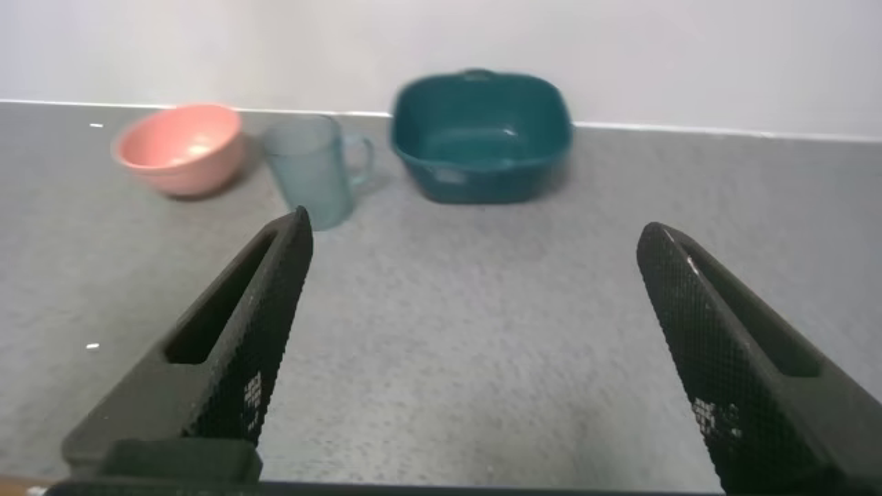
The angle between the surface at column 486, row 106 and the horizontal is 76°.
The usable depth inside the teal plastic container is 79 millimetres.
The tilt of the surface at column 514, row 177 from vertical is 20°.
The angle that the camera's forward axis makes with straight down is 44°.
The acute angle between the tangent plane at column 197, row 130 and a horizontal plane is 65°.
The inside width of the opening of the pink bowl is 130 millimetres.
